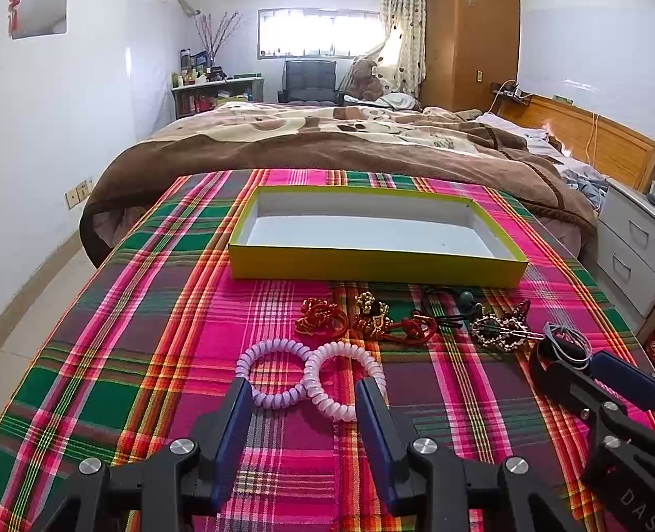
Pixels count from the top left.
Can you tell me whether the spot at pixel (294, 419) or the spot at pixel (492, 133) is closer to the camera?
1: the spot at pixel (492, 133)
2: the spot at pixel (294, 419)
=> 2: the spot at pixel (294, 419)
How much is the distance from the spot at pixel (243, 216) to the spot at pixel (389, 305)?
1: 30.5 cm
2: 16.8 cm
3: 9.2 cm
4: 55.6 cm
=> 2: 16.8 cm
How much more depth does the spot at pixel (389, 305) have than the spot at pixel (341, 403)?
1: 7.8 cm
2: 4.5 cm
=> 1: 7.8 cm
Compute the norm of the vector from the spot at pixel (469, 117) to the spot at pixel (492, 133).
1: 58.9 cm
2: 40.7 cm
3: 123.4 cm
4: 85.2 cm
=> 4: 85.2 cm
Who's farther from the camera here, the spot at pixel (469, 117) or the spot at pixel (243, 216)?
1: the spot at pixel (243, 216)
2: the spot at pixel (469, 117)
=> 2: the spot at pixel (469, 117)
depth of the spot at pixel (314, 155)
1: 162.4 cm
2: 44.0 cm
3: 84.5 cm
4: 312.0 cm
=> 3: 84.5 cm
